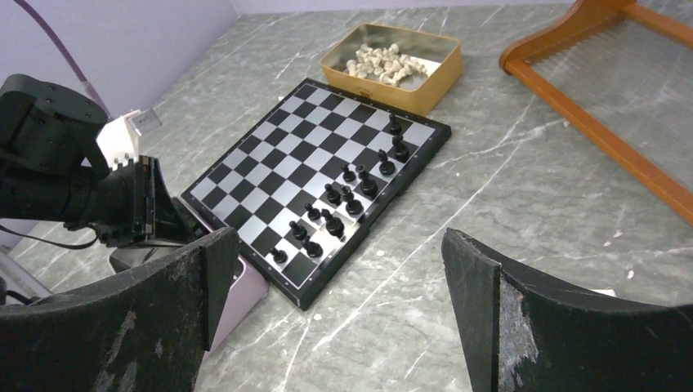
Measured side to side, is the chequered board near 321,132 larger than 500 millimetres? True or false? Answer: False.
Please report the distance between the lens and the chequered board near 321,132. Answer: 50.8 centimetres.
